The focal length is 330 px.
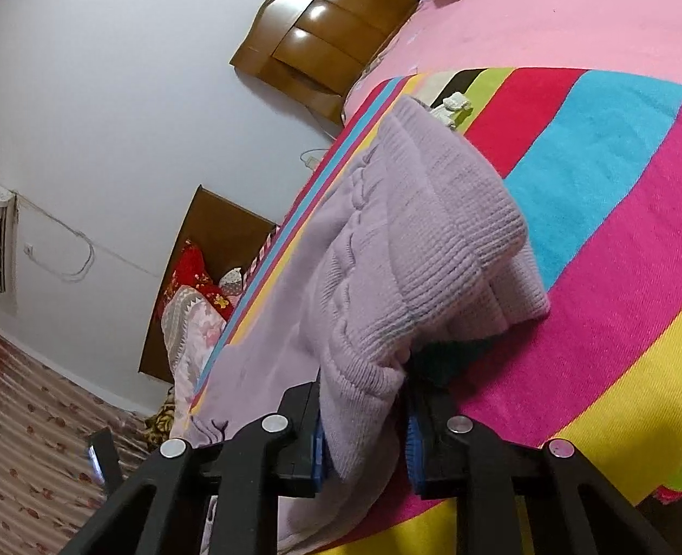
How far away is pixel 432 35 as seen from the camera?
2.390ft

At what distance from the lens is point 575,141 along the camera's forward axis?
117 mm

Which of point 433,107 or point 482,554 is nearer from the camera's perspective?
point 482,554

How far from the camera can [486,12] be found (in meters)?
0.494

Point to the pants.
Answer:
(397, 256)

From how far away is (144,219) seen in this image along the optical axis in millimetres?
1661

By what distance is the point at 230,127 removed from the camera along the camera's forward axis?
1.509m

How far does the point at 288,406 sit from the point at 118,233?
2073 mm

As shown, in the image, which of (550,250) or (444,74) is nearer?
(550,250)

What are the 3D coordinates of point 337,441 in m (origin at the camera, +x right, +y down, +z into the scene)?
(-0.002, 0.044, 0.084)

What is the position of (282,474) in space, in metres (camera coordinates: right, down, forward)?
(-0.014, 0.046, 0.068)

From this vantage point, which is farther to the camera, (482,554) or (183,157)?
(183,157)

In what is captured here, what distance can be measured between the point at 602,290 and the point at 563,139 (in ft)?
0.272

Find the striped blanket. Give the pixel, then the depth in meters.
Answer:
[635,201], 0.083 meters

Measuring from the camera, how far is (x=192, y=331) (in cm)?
144.7

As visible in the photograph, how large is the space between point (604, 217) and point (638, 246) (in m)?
0.020

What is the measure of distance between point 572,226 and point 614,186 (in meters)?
0.025

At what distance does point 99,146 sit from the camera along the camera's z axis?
1.397 meters

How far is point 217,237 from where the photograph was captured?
68.89 inches
